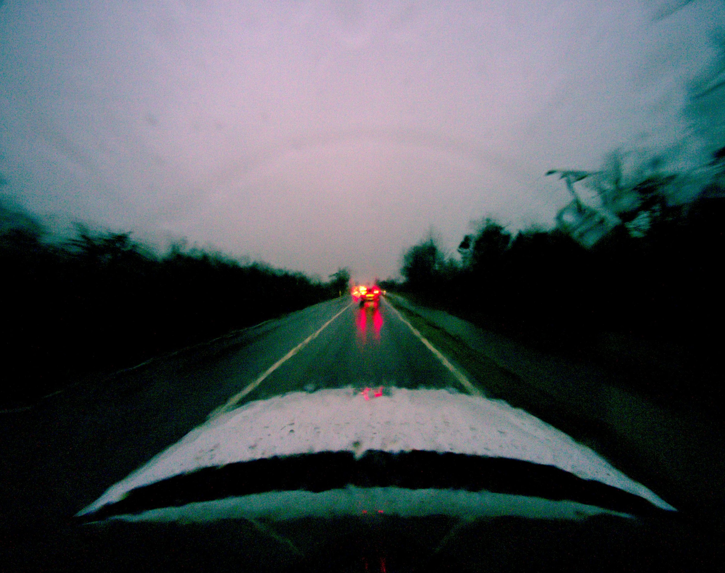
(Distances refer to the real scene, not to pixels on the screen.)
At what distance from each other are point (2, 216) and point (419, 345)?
90.8ft

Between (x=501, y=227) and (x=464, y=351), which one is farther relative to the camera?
(x=501, y=227)

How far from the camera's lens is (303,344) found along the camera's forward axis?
7.35m

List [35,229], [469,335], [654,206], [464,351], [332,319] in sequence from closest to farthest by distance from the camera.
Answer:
[464,351] → [469,335] → [332,319] → [35,229] → [654,206]

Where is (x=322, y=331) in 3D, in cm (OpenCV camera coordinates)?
(-159, 163, 961)

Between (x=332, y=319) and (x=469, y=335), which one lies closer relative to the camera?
(x=469, y=335)

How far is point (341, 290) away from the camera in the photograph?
52098mm

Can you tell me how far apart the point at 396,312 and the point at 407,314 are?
854 millimetres

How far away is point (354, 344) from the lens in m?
7.16

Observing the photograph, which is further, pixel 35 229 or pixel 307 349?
pixel 35 229

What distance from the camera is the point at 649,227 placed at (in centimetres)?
3322

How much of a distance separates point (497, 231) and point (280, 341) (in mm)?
26379

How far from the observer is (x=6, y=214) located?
1766cm

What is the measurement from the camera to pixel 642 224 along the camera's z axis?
33789 mm

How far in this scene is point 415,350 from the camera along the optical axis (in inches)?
254

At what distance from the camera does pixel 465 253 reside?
33085 mm

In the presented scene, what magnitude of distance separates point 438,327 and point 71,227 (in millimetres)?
24581

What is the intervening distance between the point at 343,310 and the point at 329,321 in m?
5.89

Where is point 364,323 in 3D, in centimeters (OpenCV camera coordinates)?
(-24, 293, 2075)

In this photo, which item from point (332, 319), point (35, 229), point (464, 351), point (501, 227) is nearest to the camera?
point (464, 351)

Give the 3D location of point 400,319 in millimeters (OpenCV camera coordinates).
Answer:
(1577, 1592, 12816)

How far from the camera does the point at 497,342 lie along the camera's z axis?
8.02 m

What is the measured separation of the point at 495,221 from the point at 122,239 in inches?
1274
